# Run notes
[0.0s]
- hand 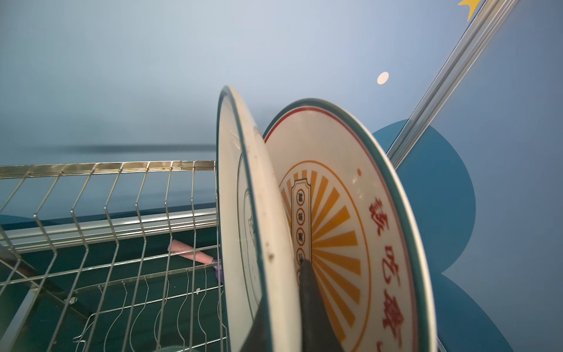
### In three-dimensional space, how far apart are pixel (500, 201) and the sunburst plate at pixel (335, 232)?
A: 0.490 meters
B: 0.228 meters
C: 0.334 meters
A

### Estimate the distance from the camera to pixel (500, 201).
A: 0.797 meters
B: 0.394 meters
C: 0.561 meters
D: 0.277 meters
B

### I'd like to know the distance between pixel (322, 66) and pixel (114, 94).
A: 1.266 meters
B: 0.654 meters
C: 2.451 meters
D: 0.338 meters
D

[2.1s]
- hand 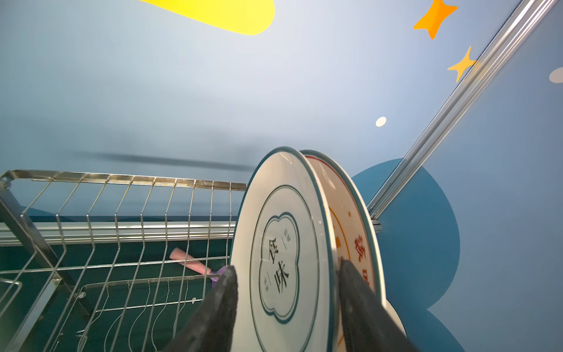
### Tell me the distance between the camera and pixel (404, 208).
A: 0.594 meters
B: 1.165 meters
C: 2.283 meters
A

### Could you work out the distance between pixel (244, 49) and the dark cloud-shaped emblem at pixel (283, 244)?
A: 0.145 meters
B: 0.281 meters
B

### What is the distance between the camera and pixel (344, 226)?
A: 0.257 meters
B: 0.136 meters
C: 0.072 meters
B

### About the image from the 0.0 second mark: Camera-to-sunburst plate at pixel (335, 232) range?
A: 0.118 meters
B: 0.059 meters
A

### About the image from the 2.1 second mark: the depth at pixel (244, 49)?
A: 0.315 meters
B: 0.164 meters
A

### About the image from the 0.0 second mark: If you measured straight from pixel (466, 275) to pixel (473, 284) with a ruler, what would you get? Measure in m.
0.018 meters

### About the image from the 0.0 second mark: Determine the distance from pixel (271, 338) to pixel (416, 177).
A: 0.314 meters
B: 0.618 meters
B

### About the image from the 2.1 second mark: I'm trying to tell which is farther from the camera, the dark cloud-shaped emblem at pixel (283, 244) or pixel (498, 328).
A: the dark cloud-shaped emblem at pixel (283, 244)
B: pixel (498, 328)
B

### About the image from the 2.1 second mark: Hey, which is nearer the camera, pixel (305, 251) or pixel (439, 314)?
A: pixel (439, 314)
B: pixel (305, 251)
B

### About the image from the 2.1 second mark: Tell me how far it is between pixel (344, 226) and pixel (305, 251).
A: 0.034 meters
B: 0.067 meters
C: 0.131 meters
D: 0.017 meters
A

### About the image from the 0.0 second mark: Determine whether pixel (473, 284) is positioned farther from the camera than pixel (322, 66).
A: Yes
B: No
A

